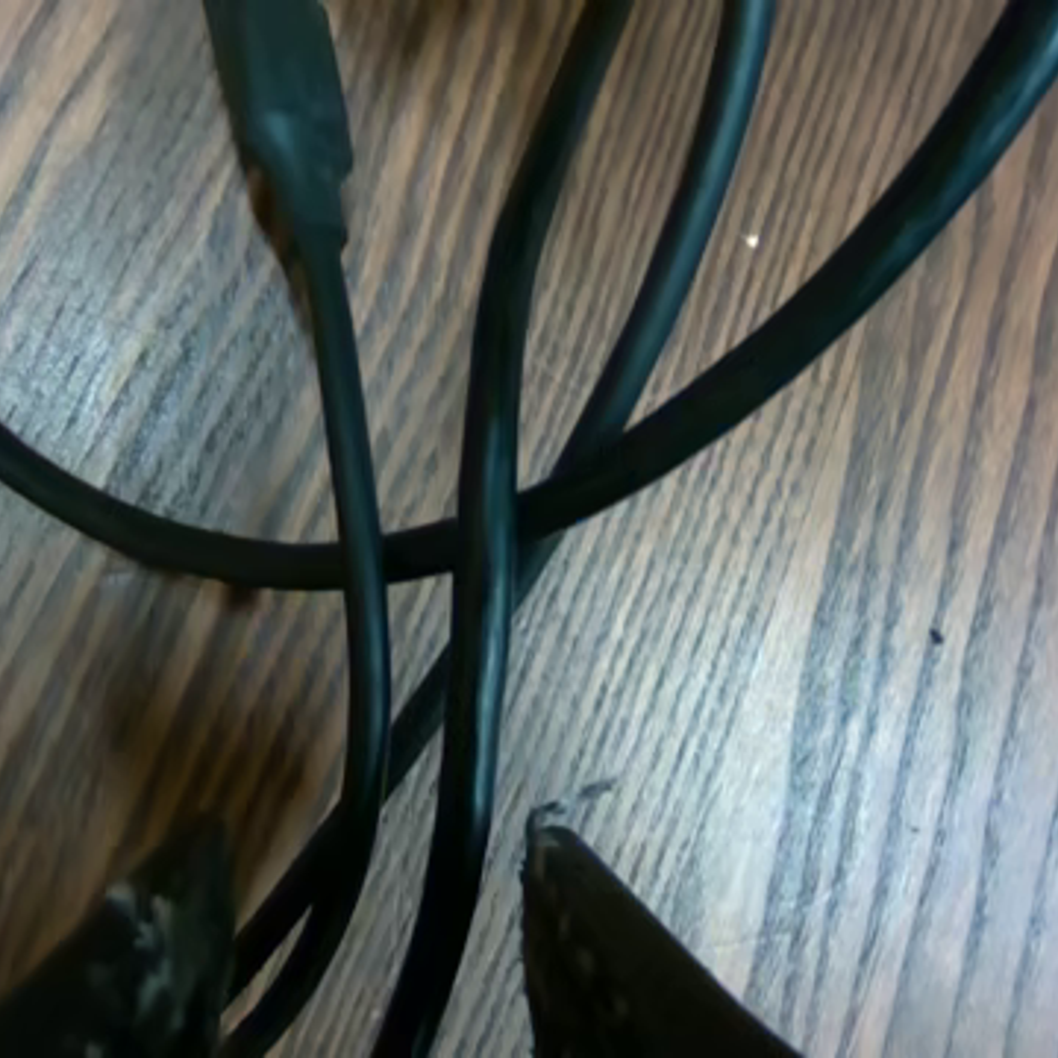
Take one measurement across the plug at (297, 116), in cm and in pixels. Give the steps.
True span ≈ 1.4 cm
Edges: (232, 129), (344, 107)
Span in the image = √((344 − 232)² + (129 − 107)²) = 114 px
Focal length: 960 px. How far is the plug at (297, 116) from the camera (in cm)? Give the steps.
Distance = focal length × true span ÷ span in the image = 960 × 1.4 ÷ 114 = 11.8 cm
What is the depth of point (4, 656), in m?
0.115
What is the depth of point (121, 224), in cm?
11.8
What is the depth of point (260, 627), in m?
0.121
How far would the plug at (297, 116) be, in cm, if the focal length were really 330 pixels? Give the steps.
Distance = focal length × true span ÷ span in the image = 330 × 1.4 ÷ 114 = 4.1 cm
